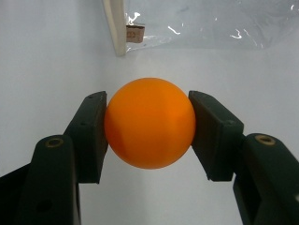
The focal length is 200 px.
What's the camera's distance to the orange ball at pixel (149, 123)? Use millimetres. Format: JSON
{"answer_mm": 89}
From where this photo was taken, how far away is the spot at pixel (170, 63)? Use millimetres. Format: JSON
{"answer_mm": 242}
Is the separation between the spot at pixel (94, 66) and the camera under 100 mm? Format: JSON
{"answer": false}
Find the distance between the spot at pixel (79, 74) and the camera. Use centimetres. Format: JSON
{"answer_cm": 23.7}
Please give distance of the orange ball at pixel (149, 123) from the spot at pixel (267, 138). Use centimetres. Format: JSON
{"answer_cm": 4.5}
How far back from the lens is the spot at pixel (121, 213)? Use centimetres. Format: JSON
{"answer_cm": 22.8}
